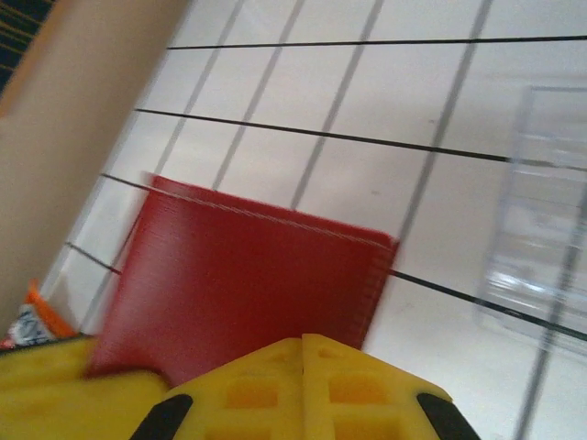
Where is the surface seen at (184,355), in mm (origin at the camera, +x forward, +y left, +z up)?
(94, 28, -34)

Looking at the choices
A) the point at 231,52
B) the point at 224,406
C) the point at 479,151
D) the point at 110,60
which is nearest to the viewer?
the point at 224,406

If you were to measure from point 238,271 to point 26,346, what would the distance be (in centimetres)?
8.8

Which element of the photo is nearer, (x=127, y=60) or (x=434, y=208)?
(x=434, y=208)

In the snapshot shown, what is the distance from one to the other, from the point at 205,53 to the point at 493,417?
0.473 m

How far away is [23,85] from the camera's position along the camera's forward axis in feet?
1.490

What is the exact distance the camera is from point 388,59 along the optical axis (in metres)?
0.323

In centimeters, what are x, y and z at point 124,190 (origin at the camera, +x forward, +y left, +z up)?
(44.5, 20.9, 4.2)

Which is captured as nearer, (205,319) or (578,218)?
(205,319)

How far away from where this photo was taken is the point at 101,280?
40.9 centimetres

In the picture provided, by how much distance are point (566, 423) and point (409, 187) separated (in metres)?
0.168

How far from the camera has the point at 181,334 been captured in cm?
9.3

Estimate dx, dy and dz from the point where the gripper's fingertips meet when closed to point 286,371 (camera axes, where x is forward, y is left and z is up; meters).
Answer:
(-0.022, 0.003, 0.005)

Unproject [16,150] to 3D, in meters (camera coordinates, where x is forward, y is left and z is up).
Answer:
(0.462, 0.357, 0.094)

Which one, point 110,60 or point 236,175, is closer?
point 236,175

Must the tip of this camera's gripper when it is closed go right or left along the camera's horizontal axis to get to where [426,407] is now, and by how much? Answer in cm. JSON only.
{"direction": "right", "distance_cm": 2.0}

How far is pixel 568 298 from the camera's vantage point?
8.17 inches

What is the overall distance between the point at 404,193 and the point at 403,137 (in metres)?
0.050

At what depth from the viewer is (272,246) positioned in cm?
9.1

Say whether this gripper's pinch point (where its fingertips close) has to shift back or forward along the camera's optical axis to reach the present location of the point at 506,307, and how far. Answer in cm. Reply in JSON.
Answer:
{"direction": "forward", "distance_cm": 12.7}

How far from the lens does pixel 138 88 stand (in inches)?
20.10

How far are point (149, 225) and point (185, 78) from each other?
43.3 cm

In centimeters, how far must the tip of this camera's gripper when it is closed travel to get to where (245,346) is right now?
1.5

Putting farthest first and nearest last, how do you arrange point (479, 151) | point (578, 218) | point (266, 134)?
point (266, 134) > point (479, 151) > point (578, 218)

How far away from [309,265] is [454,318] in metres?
0.179

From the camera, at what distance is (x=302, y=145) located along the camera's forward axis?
0.337 m

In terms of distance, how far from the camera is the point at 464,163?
0.858 feet
